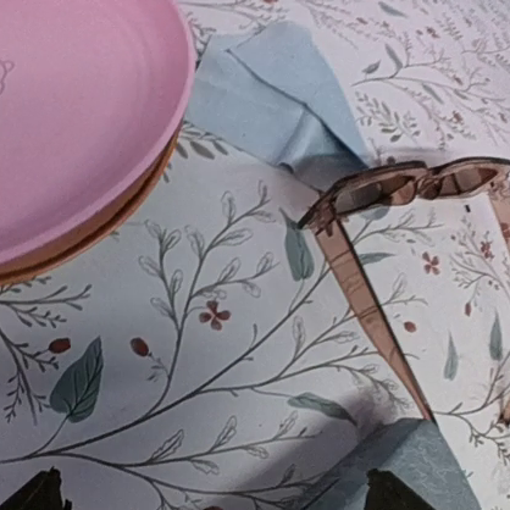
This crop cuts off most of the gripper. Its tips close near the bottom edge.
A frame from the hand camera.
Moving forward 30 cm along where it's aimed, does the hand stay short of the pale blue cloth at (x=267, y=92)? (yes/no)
no
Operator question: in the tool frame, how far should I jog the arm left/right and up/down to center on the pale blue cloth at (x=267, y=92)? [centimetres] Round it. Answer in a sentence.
In the gripper frame, pointing the fingers straight at the pale blue cloth at (x=267, y=92) calls for a shift of 3 cm right and 9 cm up.
